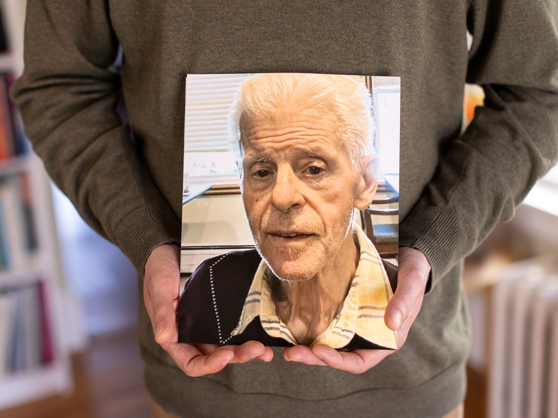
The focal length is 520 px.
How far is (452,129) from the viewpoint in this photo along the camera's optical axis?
808 mm

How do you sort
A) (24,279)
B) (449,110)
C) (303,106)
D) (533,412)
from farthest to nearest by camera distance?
(24,279) → (533,412) → (449,110) → (303,106)

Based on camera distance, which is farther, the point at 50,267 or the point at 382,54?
the point at 50,267

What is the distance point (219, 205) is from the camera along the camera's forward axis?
0.68 meters

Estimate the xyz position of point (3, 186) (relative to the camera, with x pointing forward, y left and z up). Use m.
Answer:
(1.84, 0.99, 0.08)

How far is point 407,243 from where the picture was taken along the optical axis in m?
0.71

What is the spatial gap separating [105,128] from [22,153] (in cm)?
119

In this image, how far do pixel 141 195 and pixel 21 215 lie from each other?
133 centimetres

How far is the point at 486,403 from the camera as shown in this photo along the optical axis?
5.59 feet

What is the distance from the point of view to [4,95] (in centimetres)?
176

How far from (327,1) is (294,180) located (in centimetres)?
24

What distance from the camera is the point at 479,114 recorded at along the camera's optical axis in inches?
32.0

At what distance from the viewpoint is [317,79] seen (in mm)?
665

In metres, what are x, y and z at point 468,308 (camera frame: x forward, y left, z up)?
(1.89, -0.69, -0.36)

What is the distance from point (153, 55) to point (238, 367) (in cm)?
47

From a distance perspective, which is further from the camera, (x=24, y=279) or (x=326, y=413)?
(x=24, y=279)

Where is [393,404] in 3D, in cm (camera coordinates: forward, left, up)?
(79, -18, -30)

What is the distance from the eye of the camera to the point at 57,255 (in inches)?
88.0

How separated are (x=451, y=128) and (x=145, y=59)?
0.47m

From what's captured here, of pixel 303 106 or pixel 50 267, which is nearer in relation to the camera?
pixel 303 106

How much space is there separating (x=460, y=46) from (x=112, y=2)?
0.50 m

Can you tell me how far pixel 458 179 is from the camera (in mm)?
745

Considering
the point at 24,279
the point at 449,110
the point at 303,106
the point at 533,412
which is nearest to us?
the point at 303,106
